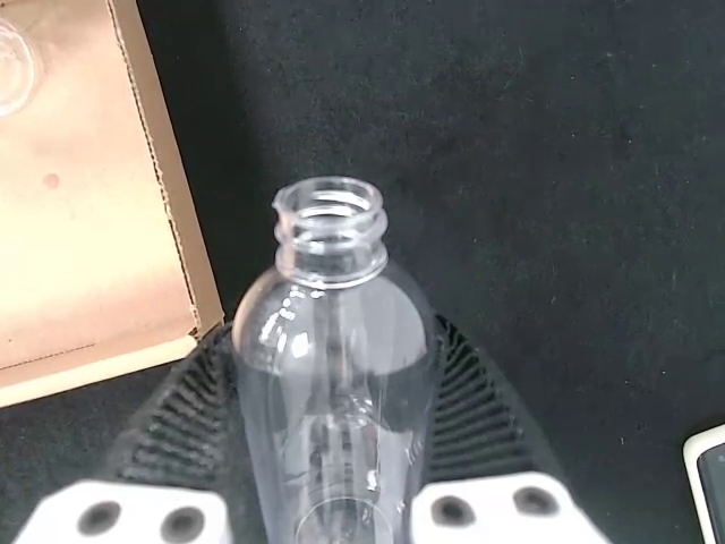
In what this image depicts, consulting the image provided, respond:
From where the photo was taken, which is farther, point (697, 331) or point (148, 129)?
point (697, 331)

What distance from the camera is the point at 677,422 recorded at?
0.769ft

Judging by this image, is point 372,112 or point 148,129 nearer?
point 148,129

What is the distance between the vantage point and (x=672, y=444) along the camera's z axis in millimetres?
235

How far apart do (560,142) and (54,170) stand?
0.21 metres

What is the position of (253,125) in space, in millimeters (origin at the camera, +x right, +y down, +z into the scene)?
(-43, -59, 213)

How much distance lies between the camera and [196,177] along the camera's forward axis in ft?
0.70

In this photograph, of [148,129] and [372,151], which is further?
[372,151]

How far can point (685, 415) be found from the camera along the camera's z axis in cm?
23.4

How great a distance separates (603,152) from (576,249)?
0.04 m

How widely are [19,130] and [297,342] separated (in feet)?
0.53

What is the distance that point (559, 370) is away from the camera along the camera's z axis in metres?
0.23

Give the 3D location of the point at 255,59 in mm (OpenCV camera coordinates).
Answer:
(-41, -85, 212)

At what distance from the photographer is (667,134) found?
8.91 inches

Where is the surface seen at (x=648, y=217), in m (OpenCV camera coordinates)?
(0.129, -0.022, 0.228)

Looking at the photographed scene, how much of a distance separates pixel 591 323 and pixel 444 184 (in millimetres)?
90

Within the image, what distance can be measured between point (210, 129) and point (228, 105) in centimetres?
1.2

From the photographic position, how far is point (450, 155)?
0.719ft

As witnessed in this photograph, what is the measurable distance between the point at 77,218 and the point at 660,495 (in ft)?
0.92

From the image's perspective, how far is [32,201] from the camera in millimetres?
205

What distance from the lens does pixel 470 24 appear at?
21.8cm
